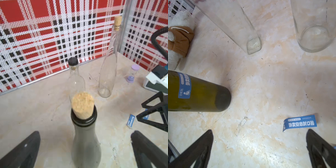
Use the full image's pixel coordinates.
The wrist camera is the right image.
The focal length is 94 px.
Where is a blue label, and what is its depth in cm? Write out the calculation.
Position in the image: (184, 85)
Edges: (184, 73), (185, 98)
Size in pixels = sqrt((185 - 184)**2 + (98 - 73)**2) = 25 px
Physical size ~ 5.1 cm
Depth = focal length * physical size / size in pixels = 94 * 5.1 / 25 = 19.2 cm
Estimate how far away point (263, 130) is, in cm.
23.0
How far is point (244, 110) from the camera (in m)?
0.267
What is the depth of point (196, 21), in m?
0.567
